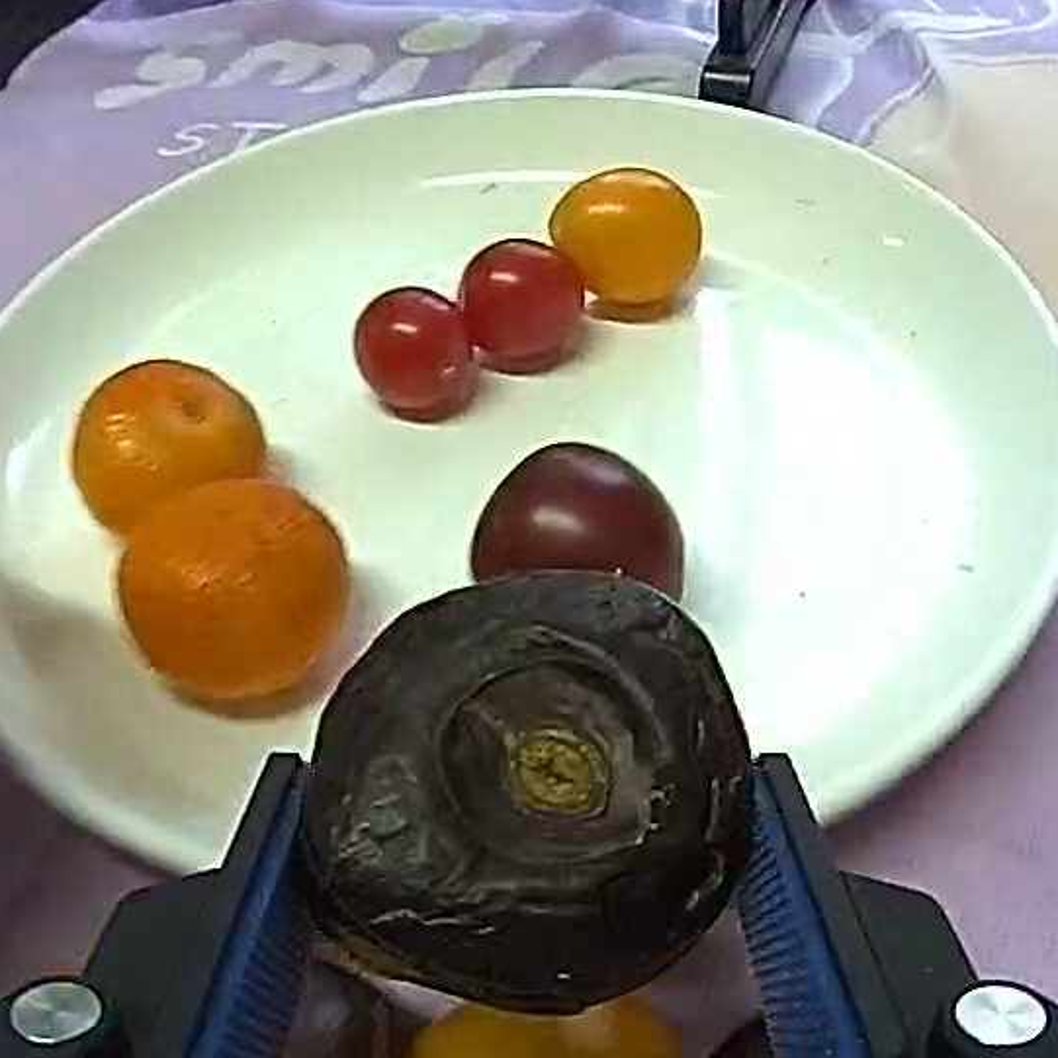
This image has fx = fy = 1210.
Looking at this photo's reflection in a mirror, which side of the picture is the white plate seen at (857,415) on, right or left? left
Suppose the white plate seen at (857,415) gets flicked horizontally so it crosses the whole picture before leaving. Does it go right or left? left
